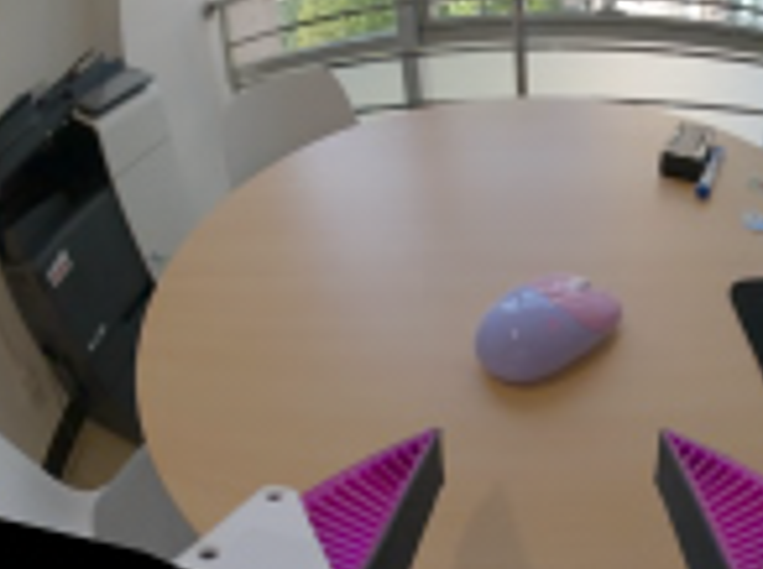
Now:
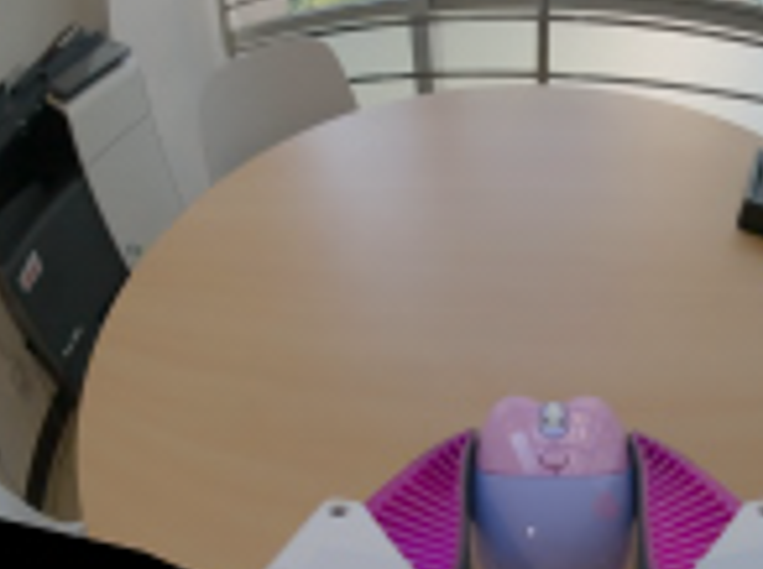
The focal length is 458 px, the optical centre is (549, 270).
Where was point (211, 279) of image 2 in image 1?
[268, 228]
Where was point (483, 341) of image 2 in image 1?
[475, 241]
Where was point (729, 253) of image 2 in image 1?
[654, 196]
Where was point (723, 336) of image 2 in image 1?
[643, 232]
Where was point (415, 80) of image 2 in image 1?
[407, 109]
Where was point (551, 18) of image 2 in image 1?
[528, 47]
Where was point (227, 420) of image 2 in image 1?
[290, 299]
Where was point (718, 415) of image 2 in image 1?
[636, 271]
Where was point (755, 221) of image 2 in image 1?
[672, 168]
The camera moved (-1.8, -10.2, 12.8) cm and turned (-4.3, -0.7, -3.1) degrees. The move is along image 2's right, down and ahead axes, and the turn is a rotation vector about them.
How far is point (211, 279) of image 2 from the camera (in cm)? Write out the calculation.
In image 1: (268, 228)
Lens distortion: too large to triangulate
Estimated depth ≈ 30.1 cm
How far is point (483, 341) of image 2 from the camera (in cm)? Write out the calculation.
In image 1: (475, 241)
Lens distortion: small
Corrected for the turn = (475, 241) rotated by (4.3, 0.7, 3.1) degrees = (483, 203)
Shift in y = 203 - 341 = -138 px
Pixels from centre = 203 - 270 = -67 px
Depth = (focal length × move down - pixels from centre × move ahead) / shift = (458 × (-10.2) - (-67) × 12.8) / (-138) = (-4671.6 - (-857.6)) / (-138) = -3814 / (-138) = 27.6 cm
